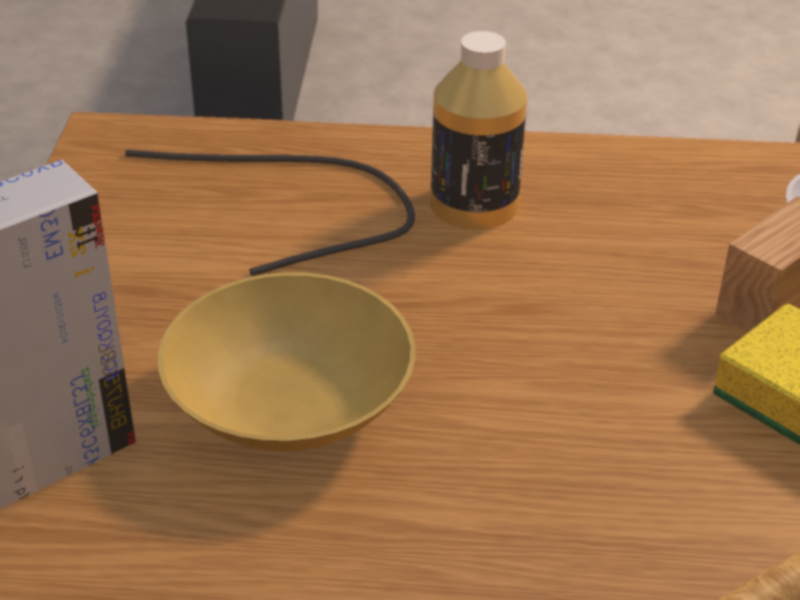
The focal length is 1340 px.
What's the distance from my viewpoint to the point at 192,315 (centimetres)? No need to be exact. Approx. 82 centimetres.
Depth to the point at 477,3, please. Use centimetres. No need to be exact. Approx. 284 centimetres.
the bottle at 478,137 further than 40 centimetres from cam Yes.
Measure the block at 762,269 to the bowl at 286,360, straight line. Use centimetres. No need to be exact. Approx. 30 centimetres.
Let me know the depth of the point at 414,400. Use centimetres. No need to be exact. Approx. 82 centimetres.
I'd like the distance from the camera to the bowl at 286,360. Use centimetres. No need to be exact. Approx. 84 centimetres.
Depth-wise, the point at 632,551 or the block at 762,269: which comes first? The point at 632,551.
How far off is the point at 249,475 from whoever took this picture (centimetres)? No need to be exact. Approx. 77 centimetres.
